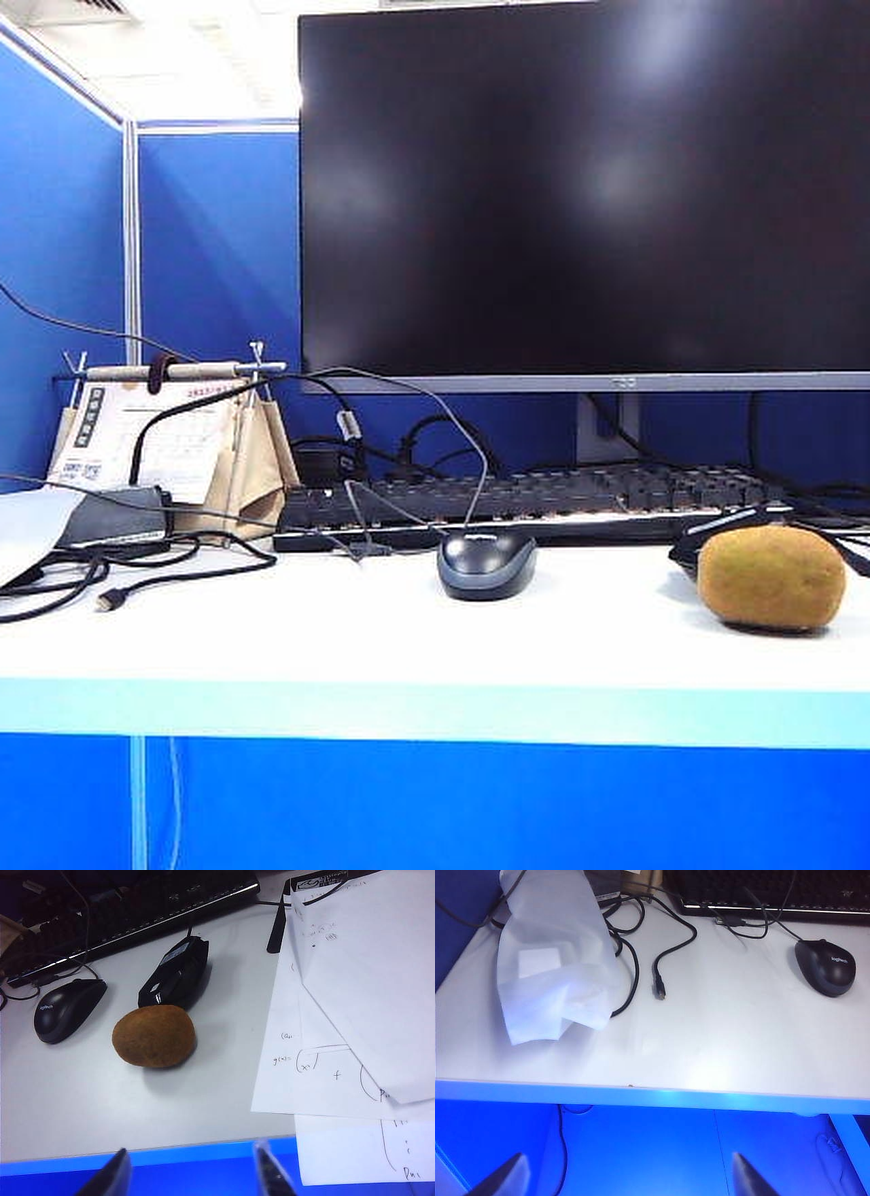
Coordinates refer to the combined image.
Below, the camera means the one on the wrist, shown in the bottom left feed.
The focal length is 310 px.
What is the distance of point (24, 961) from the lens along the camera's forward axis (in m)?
0.505

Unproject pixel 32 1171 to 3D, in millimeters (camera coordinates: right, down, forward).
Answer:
(-153, 114, 251)

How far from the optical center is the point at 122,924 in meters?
0.476

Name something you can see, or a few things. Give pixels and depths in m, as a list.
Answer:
- papers (353, 1006): 0.268 m

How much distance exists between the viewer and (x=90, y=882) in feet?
2.028

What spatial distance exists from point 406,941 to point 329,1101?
0.197m

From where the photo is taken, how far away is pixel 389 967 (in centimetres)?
28.7

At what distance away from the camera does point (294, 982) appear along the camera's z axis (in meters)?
0.315

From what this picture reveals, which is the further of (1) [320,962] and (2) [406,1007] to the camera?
(1) [320,962]

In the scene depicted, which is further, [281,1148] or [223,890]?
[223,890]

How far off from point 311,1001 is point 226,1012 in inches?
3.29

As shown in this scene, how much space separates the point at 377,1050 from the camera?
0.755 ft

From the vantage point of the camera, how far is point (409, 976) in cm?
27.3

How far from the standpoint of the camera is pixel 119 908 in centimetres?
50.9

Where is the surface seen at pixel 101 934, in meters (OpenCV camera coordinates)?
(-0.185, -0.150, 0.480)

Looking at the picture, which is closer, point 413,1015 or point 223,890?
point 413,1015

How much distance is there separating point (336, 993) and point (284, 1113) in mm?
129

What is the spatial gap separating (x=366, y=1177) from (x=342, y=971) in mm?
194
